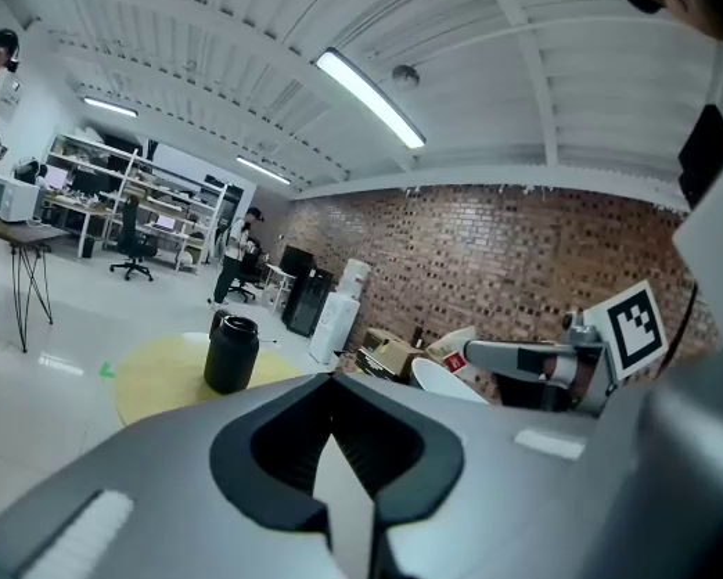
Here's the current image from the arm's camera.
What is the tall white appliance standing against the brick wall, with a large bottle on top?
It is a water dispenser.
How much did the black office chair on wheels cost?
The photo can't show what the chair cost, so I can't tell.
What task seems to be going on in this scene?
Possibly a robot arm manipulation test
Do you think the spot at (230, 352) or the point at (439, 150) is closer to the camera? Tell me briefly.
The spot at (230, 352) is closest.
